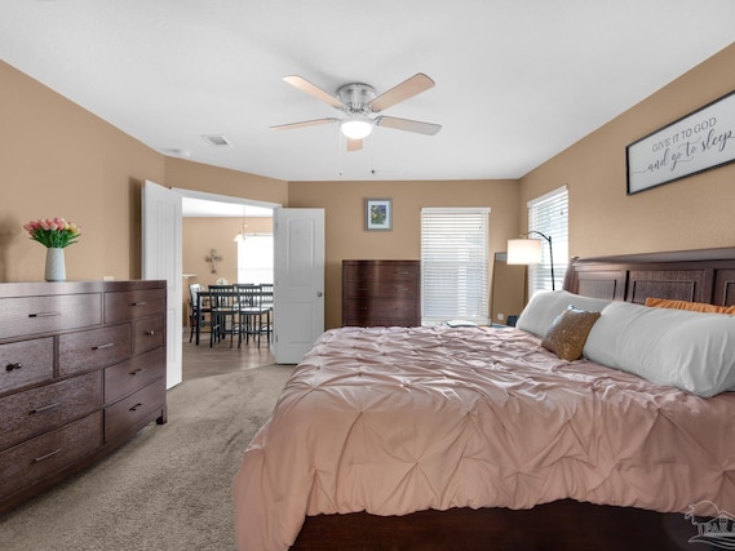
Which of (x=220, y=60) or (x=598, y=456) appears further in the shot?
(x=220, y=60)

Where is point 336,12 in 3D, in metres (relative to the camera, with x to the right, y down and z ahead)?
(-0.15, -1.27, 1.72)

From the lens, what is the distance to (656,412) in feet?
4.29

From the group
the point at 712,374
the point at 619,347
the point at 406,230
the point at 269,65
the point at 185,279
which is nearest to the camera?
the point at 712,374

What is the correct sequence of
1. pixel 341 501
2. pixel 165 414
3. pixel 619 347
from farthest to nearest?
1. pixel 165 414
2. pixel 619 347
3. pixel 341 501

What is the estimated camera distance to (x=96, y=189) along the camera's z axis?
9.59 feet

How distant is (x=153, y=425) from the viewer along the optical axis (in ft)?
9.19

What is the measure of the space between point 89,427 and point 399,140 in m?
3.24

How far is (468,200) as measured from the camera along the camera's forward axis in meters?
4.91

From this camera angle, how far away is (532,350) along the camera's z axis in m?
2.24

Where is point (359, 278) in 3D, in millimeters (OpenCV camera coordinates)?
(-105, 30, 4370)

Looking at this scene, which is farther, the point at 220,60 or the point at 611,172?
the point at 611,172

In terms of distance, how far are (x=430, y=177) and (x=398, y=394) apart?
392 centimetres

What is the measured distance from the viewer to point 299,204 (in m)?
4.96

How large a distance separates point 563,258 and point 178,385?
4.32 metres

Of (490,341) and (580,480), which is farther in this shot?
(490,341)

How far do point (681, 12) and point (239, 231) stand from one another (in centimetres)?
748

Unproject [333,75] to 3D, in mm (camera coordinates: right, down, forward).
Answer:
(-218, -1271, 2266)

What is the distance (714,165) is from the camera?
2.11 meters

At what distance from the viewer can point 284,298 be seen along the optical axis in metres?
4.73

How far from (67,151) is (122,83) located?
0.75 meters

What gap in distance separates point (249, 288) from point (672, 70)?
6010mm

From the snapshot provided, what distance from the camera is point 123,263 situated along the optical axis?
3293mm
